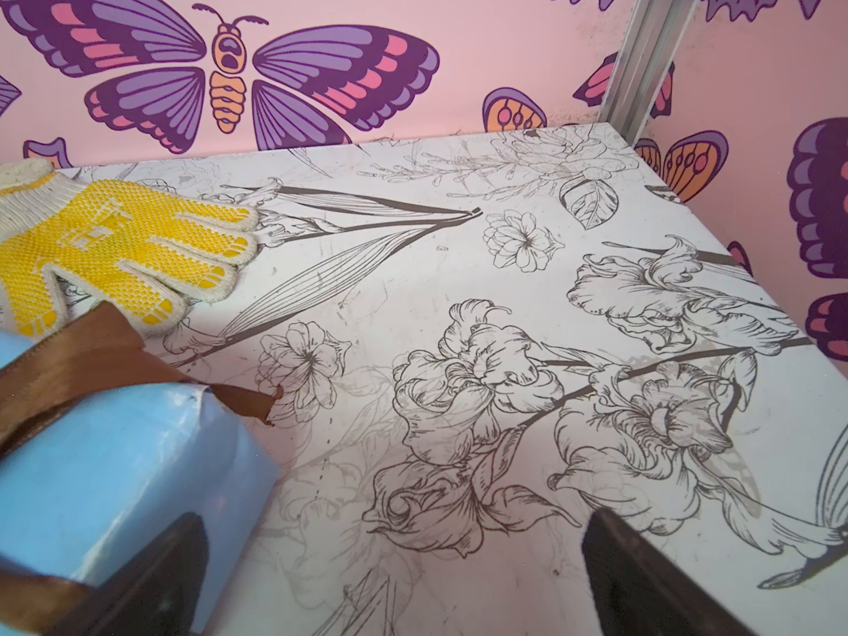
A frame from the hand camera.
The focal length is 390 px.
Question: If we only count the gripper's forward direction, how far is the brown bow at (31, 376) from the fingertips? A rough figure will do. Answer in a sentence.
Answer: For the fingertips to be even with the brown bow at (31, 376), the arm must advance 3 cm.

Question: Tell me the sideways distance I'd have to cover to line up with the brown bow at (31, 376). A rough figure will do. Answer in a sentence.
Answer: In the left-right direction, the brown bow at (31, 376) is displaced from the claw by 11 cm left.

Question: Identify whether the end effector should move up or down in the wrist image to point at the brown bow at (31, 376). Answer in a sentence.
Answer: As shown by the wrist cam, the gripper reaches the brown bow at (31, 376) in aim by moving up.

